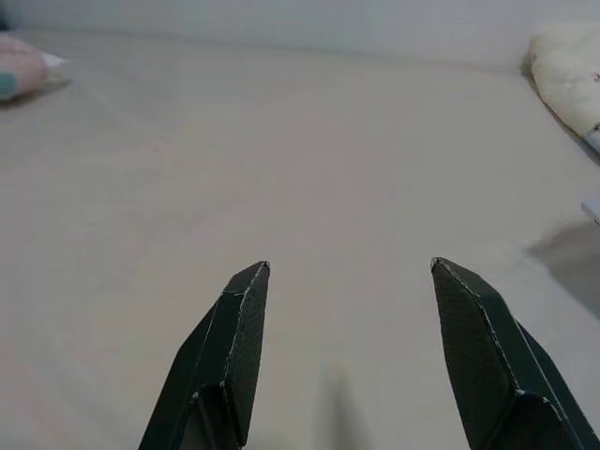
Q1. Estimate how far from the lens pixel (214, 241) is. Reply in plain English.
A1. 307 millimetres or so.

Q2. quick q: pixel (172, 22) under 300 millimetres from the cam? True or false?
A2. False.

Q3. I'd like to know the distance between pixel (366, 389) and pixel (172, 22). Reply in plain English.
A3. I'd say 893 millimetres.

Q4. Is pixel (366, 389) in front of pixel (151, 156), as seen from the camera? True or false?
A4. True.

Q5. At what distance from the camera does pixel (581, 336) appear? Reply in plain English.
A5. 241 millimetres.

